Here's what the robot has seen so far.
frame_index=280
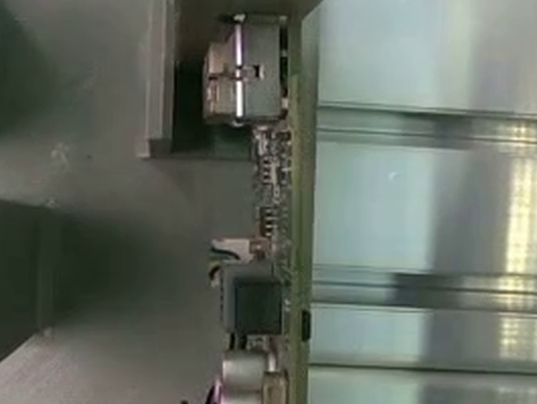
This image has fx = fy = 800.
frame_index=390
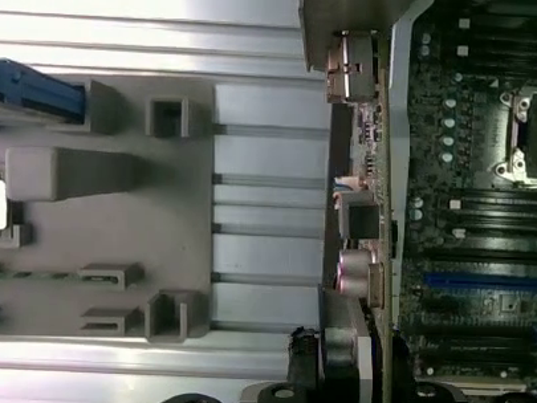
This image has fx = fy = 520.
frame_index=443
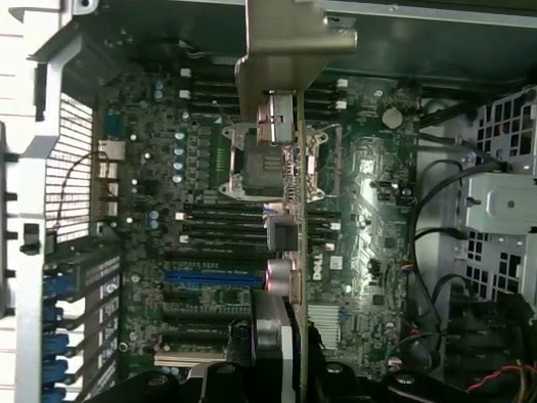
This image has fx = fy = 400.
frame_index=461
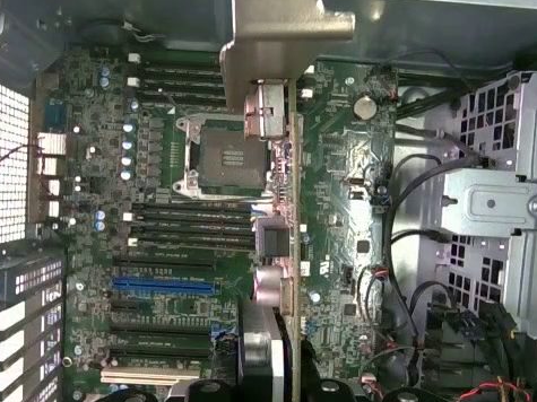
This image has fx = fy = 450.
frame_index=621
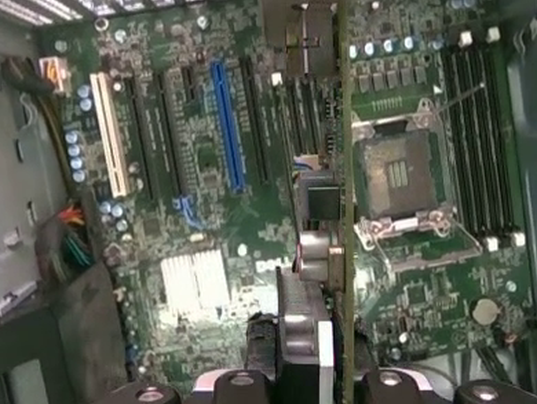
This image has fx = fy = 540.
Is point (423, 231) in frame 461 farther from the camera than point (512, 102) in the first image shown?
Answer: yes
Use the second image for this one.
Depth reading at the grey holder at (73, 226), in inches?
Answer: 17 in
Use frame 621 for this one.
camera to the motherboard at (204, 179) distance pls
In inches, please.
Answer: 15 in
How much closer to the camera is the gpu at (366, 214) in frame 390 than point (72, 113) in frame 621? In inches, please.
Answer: 10 in
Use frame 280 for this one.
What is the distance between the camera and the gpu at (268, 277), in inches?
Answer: 5 in
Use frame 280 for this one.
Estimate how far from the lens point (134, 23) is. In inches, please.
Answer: 8 in
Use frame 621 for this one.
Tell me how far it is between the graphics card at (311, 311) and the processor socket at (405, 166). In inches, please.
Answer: 11 in
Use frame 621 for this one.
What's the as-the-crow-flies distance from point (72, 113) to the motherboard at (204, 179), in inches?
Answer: 4 in
